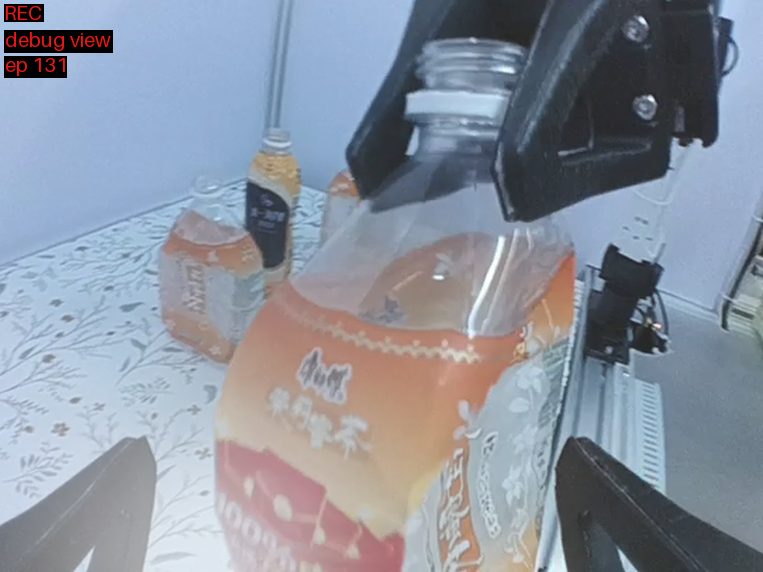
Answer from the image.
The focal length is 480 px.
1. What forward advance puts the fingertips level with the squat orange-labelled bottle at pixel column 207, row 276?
The forward offset of the squat orange-labelled bottle at pixel column 207, row 276 from the gripper's fingertips along the approach axis is 305 mm.
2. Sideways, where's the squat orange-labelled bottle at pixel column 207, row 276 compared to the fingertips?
Measured left/right from the fingertips, the squat orange-labelled bottle at pixel column 207, row 276 sits 136 mm left.
